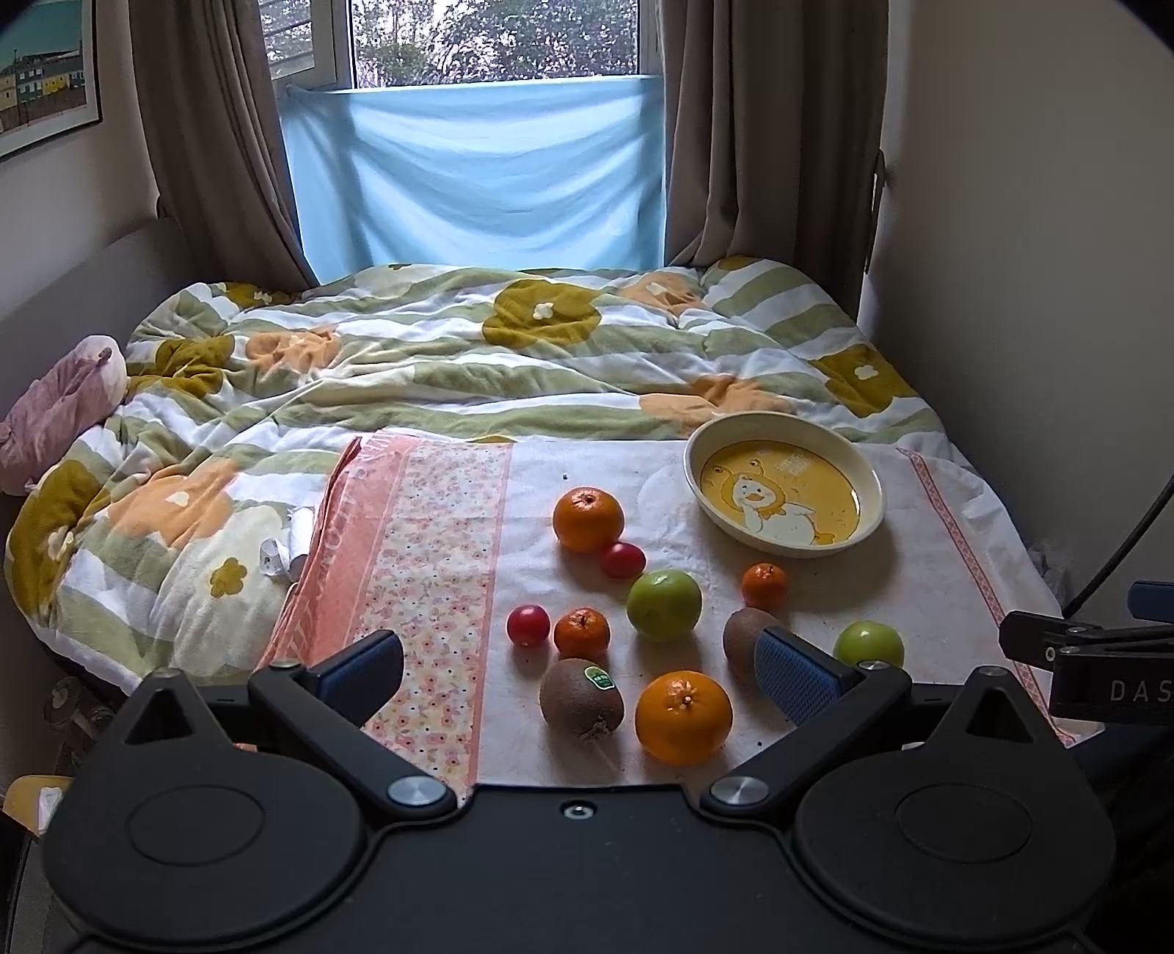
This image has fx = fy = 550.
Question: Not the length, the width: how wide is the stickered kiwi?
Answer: approx. 5.1 cm

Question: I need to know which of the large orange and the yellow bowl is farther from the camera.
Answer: the yellow bowl

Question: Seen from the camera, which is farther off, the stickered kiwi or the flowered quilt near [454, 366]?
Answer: the flowered quilt

